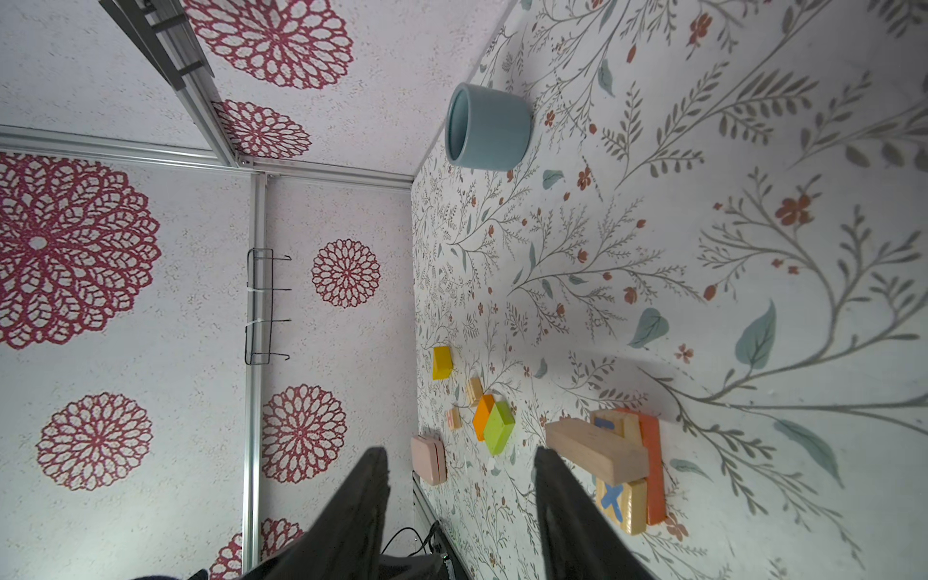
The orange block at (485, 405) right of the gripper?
Yes
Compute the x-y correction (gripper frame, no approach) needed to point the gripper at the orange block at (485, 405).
Right 3.4 centimeters and down 23.6 centimeters
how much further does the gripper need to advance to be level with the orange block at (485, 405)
24.6 centimeters
